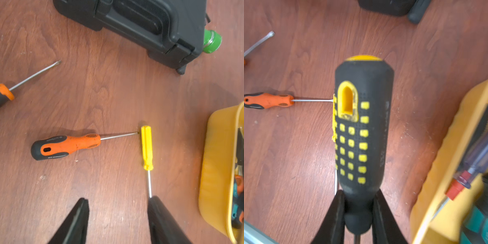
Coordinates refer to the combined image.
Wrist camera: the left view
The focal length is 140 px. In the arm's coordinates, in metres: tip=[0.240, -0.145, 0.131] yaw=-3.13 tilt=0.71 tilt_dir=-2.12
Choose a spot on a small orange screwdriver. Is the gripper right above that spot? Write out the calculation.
Small orange screwdriver: at (69, 144)
Where the gripper would land: (84, 168)
Gap right in the picture ≈ -0.024 m
Gap up in the picture ≈ 0.033 m
Picture right, in the arm's axes = (cos(yaw), sin(yaw)) = (cos(-3.13), sin(-3.13)) = (-1.000, -0.012)
Picture up, in the arm's axes = (-sin(yaw), cos(yaw)) = (0.012, -1.000)
Move = gap right × picture right + gap up × picture up = -0.024 × (-1.000, -0.012) + 0.033 × (0.012, -1.000) = (0.024, -0.033) m
Goal = tip + move = (0.240, -0.145) + (0.024, -0.033) = (0.264, -0.178) m
Distance to move = √(0.024² + (-0.033)²) = 0.041 m
Lined up (within 0.02 m)? 0.041 ≥ 0.02, so no
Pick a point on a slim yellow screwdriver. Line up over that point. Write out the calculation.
Slim yellow screwdriver: at (146, 146)
Where the gripper would land: (84, 168)
Gap right in the picture ≈ 0.098 m
Gap up in the picture ≈ 0.028 m
Picture right, in the arm's axes = (cos(yaw), sin(yaw)) = (cos(-3.13), sin(-3.13)) = (-1.000, -0.012)
Picture up, in the arm's axes = (-sin(yaw), cos(yaw)) = (0.012, -1.000)
Move = gap right × picture right + gap up × picture up = 0.098 × (-1.000, -0.012) + 0.028 × (0.012, -1.000) = (-0.098, -0.029) m
Goal = tip + move = (0.240, -0.145) + (-0.098, -0.029) = (0.142, -0.174) m
Distance to move = √((-0.098)² + (-0.029)²) = 0.102 m
Lined up already (within 0.02 m)? 0.102 ≥ 0.02, so no
